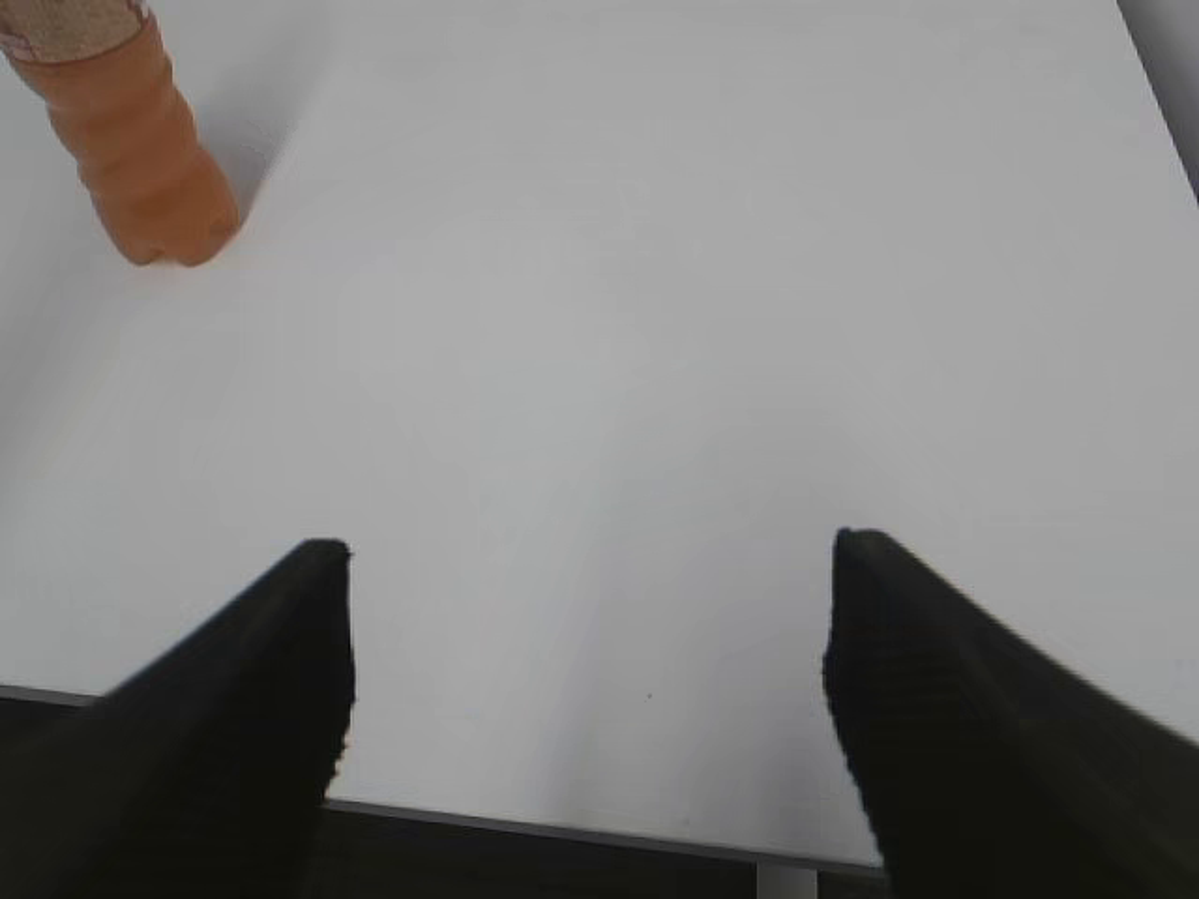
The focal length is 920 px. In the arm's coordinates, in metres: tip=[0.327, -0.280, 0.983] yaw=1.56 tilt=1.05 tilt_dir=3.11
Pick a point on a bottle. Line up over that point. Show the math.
Bottle: at (163, 201)
Going straight down, the gripper lands at: (567, 888)
Offset right in the picture ≈ -0.188 m
Offset up in the picture ≈ 0.289 m
Picture right, in the arm's axes = (cos(yaw), sin(yaw)) = (cos(1.56), sin(1.56)) = (0.011, 1.000)
Picture up, in the arm's axes = (-sin(yaw), cos(yaw)) = (-1.000, 0.011)
Move = offset right × picture right + offset up × picture up = -0.188 × (0.011, 1.000) + 0.289 × (-1.000, 0.011) = (-0.291, -0.185) m
Target = tip + move = (0.327, -0.280) + (-0.291, -0.185) = (0.036, -0.465) m
Length of the move = √((-0.291)² + (-0.185)²) = 0.345 m
Lined up before moving (within 0.02 m)? 0.345 ≥ 0.02, so no
